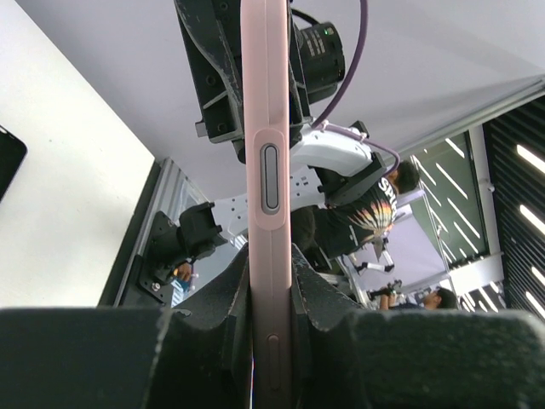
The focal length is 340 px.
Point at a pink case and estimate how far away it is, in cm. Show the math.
Position in the image: (264, 17)
Opposite edges: (248, 204), (289, 204)
Span in the image = 289 - 248 = 41 px
Actual span ≈ 1.1 cm
Distance from the camera = focal length · actual span / span in the image = 340 · 1.1 / 41 = 9.1 cm
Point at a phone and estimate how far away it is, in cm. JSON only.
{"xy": [14, 149], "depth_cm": 44.3}
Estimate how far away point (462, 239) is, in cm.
448.1
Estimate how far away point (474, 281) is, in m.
4.64
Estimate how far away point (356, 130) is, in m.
0.52
